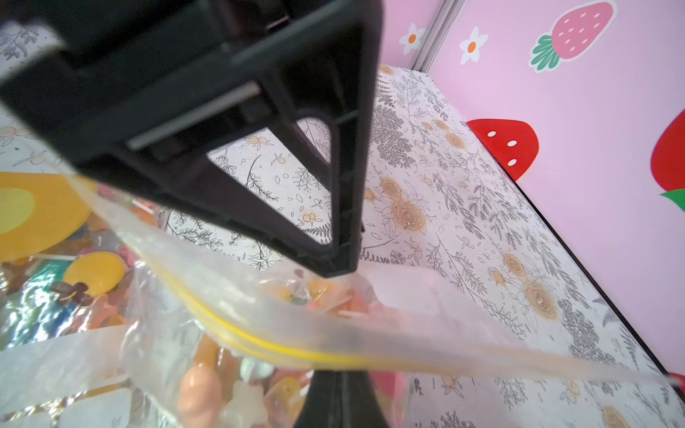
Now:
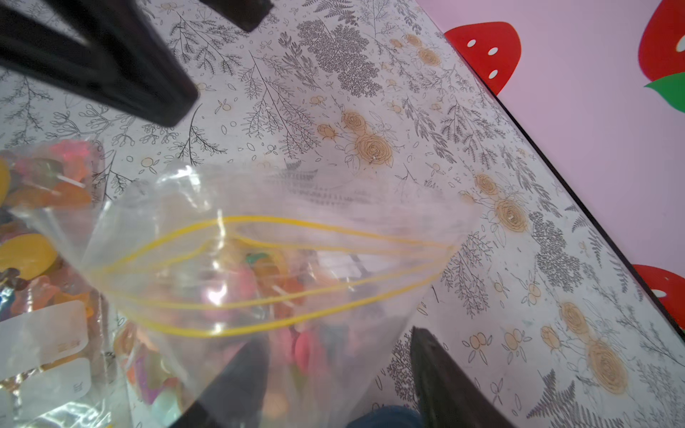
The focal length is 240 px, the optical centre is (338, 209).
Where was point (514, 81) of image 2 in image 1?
[533, 172]
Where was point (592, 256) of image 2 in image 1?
[627, 356]
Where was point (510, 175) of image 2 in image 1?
[535, 258]
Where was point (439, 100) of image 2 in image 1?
[466, 178]
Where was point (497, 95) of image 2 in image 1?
[516, 181]
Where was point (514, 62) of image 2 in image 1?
[532, 155]
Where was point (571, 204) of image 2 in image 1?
[597, 297]
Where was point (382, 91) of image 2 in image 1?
[415, 165]
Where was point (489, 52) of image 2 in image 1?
[508, 144]
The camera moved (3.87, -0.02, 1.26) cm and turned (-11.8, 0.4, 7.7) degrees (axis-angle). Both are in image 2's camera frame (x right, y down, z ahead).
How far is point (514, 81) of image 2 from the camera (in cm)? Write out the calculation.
Same point in image 1: (533, 172)
Lens distortion: small, but non-square pixels can throw off triangulation
Depth by eye ≈ 37.7 cm
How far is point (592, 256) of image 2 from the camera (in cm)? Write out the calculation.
Same point in image 1: (627, 356)
Lens distortion: small, but non-square pixels can throw off triangulation
Depth by eye ≈ 27.5 cm
